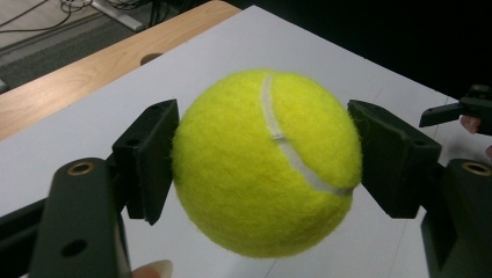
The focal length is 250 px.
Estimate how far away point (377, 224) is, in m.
0.264
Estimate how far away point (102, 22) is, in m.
1.637
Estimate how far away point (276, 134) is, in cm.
7.3
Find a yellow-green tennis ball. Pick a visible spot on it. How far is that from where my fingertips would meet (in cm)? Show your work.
Where the fingertips would meet: pixel (257, 128), depth ≈ 10.8 cm
Yellow-green tennis ball: pixel (267, 156), depth ≈ 7.2 cm
Ahead = object depth − fingertip depth = 7.2 − 10.8 = -3.6 cm
Right of the fingertips ≈ 0.1 cm
Down from the fingertips ≈ 1.0 cm
Total distance = √(ahead² + right² + down²) = √((-3.6)² + 0.1² + 1.0²) = 3.7 cm
